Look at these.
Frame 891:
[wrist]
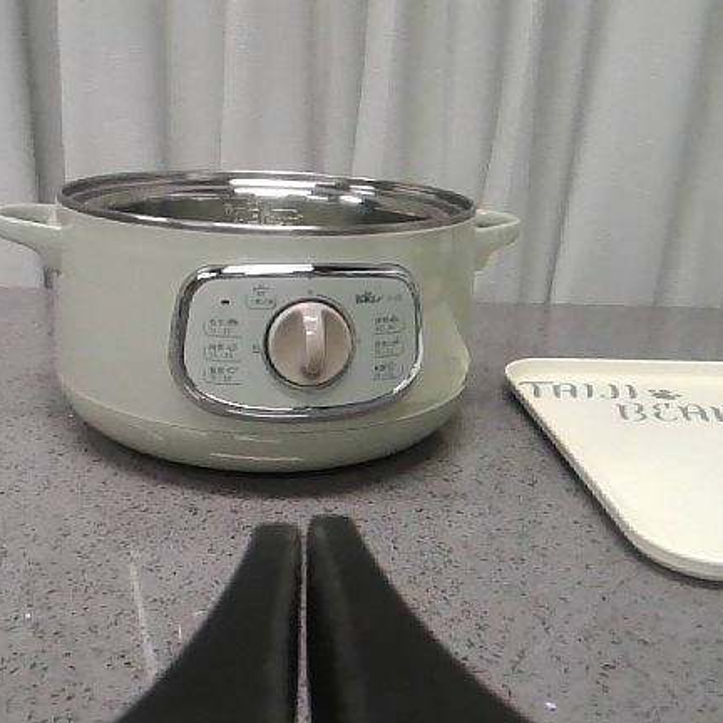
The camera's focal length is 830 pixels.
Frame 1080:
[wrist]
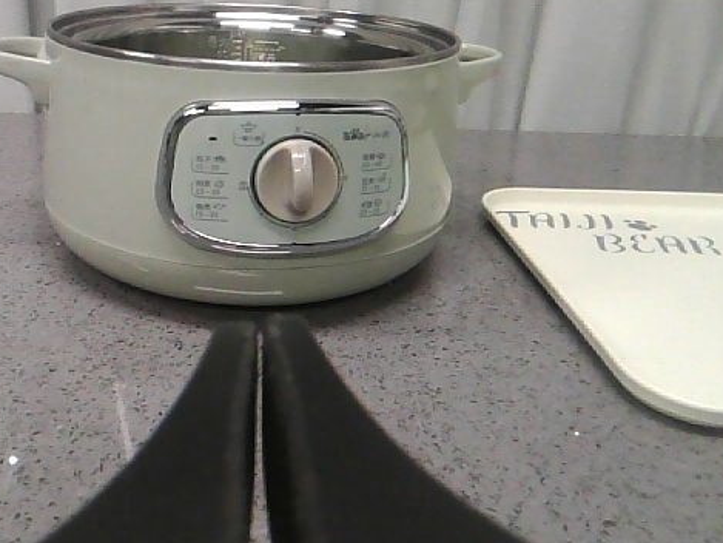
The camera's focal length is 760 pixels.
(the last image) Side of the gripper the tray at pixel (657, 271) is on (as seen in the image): right
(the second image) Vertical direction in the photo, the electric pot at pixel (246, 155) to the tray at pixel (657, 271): down.
